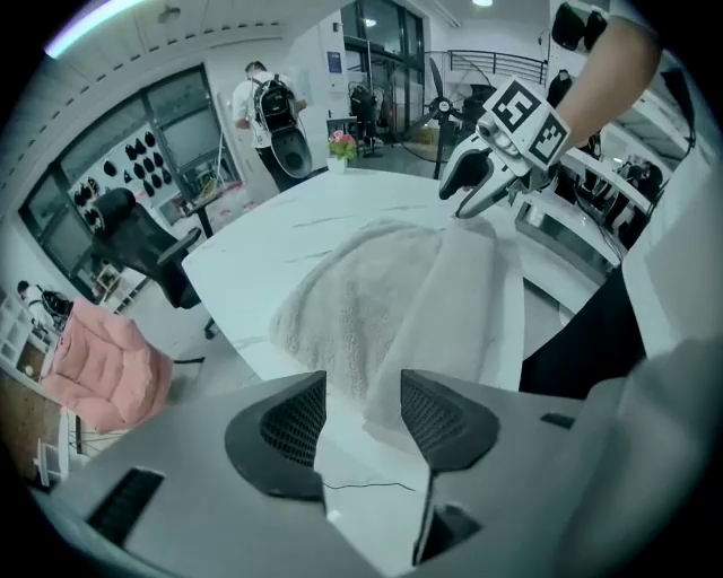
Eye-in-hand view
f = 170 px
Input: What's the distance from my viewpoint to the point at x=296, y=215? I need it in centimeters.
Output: 39.1
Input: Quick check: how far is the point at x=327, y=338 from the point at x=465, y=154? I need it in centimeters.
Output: 31.7
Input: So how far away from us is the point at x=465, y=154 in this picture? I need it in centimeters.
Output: 18.7
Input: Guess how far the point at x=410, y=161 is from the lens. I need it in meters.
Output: 2.665
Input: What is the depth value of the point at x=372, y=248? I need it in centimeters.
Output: 27.9
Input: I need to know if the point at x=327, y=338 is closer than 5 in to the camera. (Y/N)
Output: N
